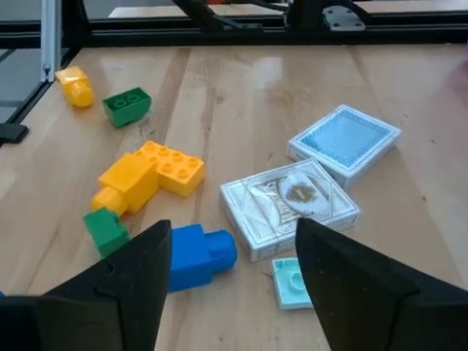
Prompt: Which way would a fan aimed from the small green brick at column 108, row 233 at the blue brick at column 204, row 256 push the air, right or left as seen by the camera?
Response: right

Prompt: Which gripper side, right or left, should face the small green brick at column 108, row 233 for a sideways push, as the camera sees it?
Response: left

